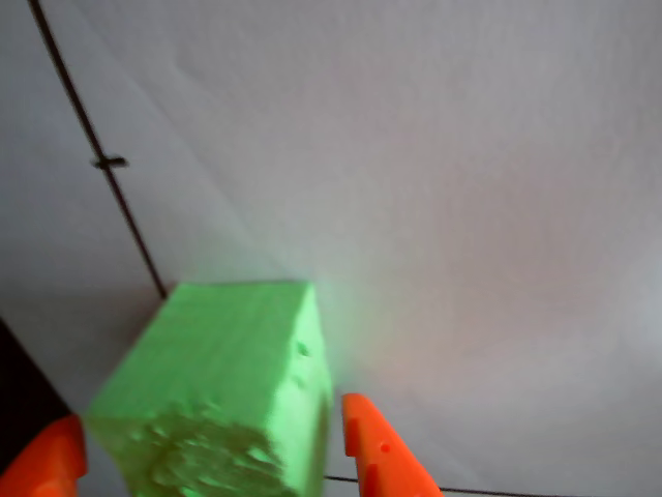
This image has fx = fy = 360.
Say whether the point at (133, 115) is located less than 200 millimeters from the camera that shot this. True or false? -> True
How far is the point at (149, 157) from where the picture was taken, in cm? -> Roughly 11.7 centimeters
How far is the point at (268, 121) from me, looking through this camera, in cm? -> Roughly 10.4 centimeters
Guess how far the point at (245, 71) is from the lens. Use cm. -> Roughly 9.8 centimeters
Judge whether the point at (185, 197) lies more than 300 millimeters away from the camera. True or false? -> False
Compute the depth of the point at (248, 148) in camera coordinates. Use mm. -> Roughly 110 millimeters
